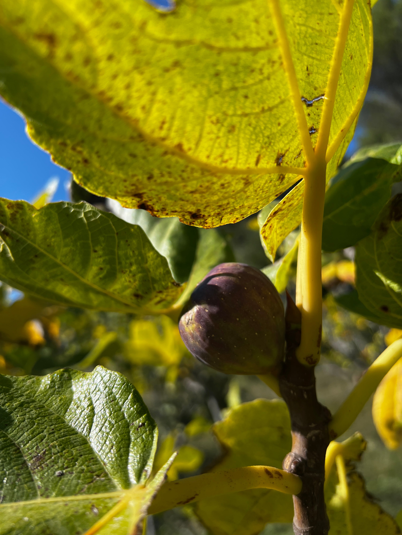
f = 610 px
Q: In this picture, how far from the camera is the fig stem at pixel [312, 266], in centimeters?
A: 21.8 centimeters from the camera.
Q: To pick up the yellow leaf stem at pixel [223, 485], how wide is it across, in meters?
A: Somewhere near 0.008 meters.
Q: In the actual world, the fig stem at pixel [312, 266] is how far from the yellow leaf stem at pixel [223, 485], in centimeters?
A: Roughly 8.2 centimeters in a straight line.
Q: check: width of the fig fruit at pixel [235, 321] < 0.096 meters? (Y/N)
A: Y
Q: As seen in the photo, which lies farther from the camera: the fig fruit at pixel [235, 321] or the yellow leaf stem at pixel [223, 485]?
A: The fig fruit lies farther out.
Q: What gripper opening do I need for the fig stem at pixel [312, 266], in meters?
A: Just about 0.008 meters.
